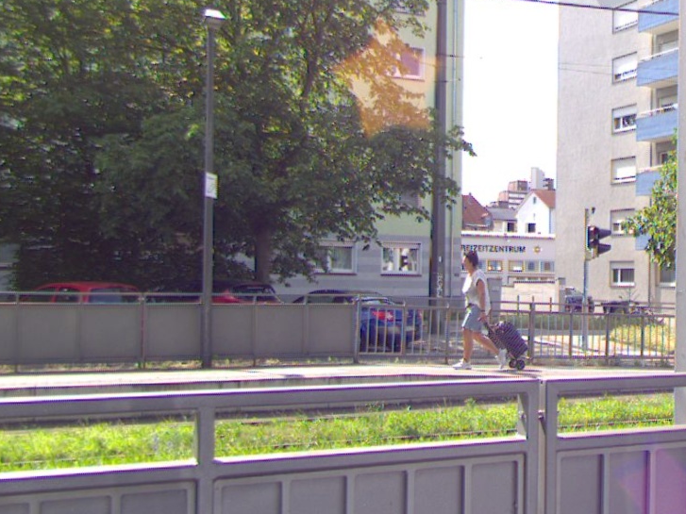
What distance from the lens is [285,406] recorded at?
1080 cm

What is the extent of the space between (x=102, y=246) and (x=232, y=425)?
17.1 metres

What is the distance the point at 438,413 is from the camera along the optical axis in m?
9.86

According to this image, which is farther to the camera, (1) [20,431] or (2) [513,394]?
(2) [513,394]

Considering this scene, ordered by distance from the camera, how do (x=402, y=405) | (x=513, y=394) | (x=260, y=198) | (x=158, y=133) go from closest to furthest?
(x=402, y=405) → (x=513, y=394) → (x=158, y=133) → (x=260, y=198)

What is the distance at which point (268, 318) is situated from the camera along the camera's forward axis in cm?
1357

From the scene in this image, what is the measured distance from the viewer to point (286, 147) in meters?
25.1

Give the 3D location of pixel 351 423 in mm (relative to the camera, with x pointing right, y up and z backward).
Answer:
(112, -1568, -9298)

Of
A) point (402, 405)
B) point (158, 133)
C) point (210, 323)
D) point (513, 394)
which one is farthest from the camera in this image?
point (158, 133)

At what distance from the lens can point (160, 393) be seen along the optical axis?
1076cm

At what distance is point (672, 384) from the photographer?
12.1 meters

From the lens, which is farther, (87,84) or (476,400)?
(87,84)

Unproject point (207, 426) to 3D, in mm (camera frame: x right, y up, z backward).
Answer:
(-1209, -1528, -9206)

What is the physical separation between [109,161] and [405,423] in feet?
43.2

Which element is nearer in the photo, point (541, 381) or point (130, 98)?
point (541, 381)

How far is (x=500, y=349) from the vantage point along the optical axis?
12998mm

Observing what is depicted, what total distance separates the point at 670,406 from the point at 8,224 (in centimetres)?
1816

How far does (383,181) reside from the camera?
960 inches

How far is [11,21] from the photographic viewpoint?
24430 millimetres

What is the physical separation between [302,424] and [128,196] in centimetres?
1318

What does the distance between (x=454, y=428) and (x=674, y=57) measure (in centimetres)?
673

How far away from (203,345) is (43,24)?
12.0m

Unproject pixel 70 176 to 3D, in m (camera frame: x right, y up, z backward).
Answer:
(-5.77, 1.69, -22.44)
